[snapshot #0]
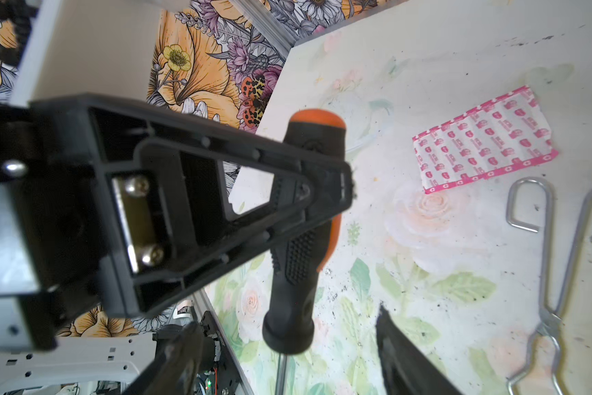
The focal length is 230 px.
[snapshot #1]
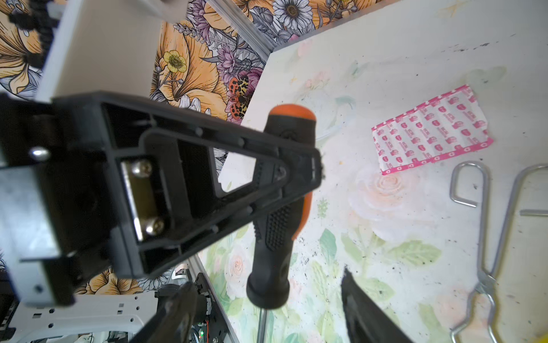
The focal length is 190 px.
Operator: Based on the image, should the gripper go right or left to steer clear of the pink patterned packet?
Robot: Left
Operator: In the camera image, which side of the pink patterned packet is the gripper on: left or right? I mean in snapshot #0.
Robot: Left
